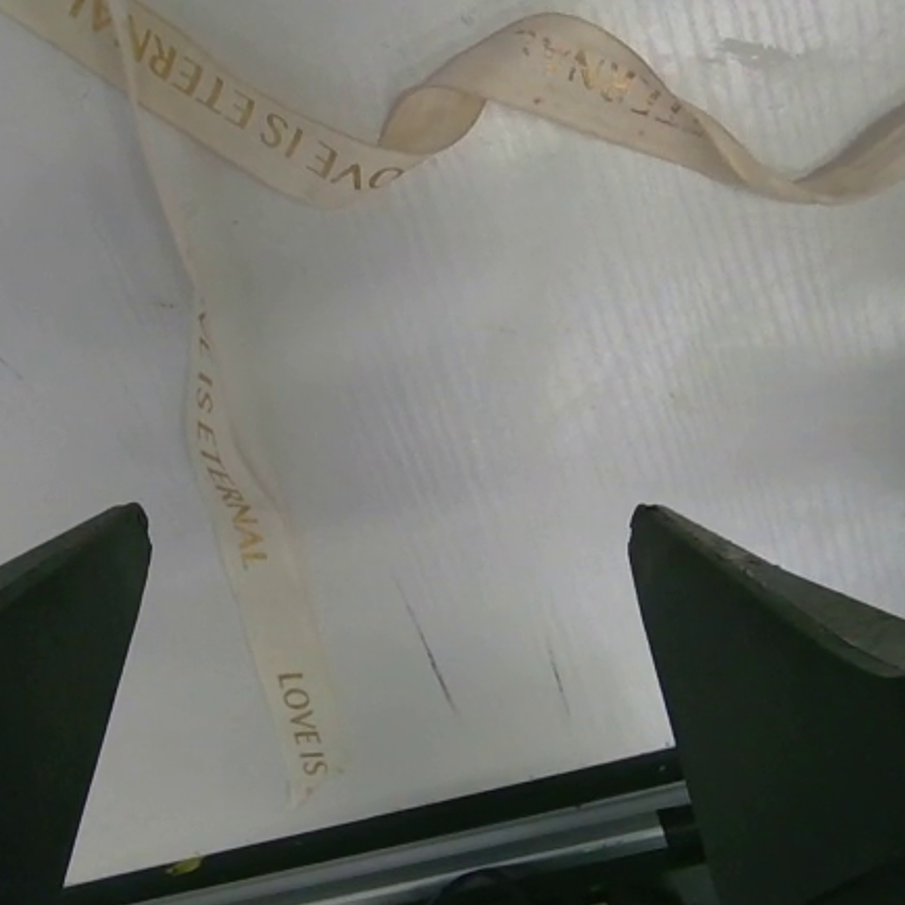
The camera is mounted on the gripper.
Would you say the cream ribbon is left or right of the gripper? Answer: right
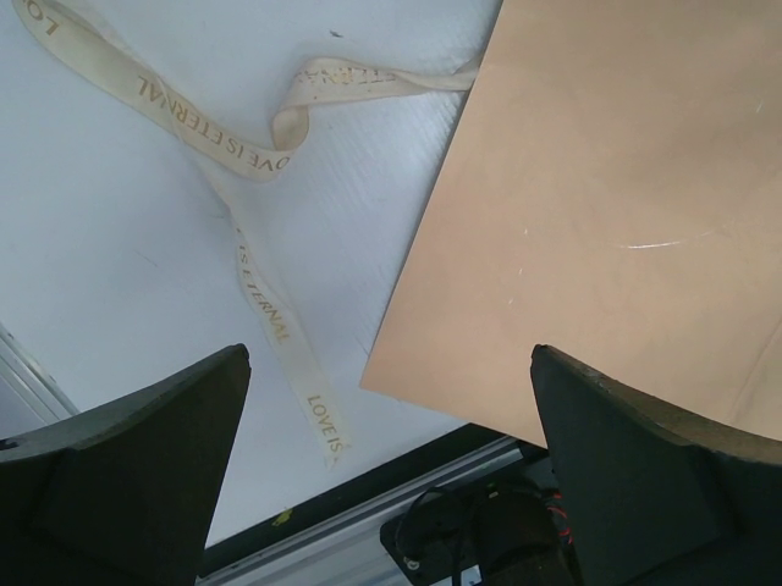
Would you say the cream ribbon is left or right of the gripper? Answer: left
